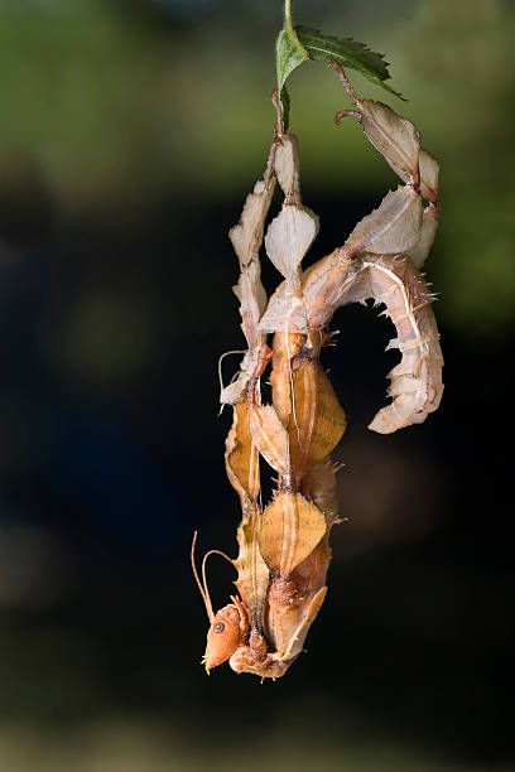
The green leaf at 346,54 sits 23.3 cm from the camera.
